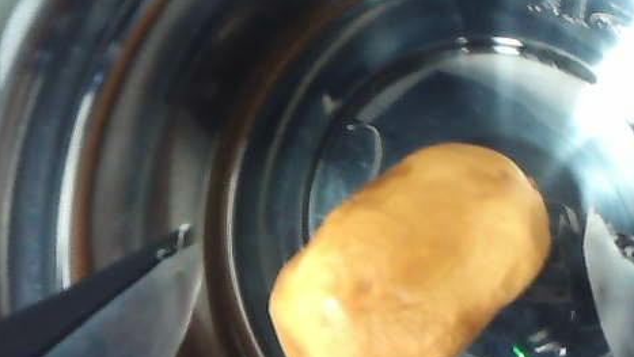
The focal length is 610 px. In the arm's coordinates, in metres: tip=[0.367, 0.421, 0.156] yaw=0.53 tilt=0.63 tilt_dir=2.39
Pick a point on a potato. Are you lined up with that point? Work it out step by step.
Potato: at (414, 262)
Going straight down, the gripper lands at: (417, 246)
Error right in the picture ~ 0.000 m
Error up in the picture ~ -0.004 m
Picture right, in the arm's axes = (cos(yaw), sin(yaw)) = (cos(0.53), sin(0.53)) = (0.863, 0.506)
Picture up, in the arm's axes = (-sin(yaw), cos(yaw)) = (-0.506, 0.863)
Move = error right * picture right + error up * picture up = 0.000 * (0.863, 0.506) + (-0.004) * (-0.506, 0.863) = (0.002, -0.003) m
Goal = tip + move = (0.367, 0.421) + (0.002, -0.003) = (0.369, 0.418) m
Distance to move = sqrt(0.002**2 + (-0.003)**2) = 0.004 m
Lined up (within 0.02 m)? 0.004 < 0.02, so yes
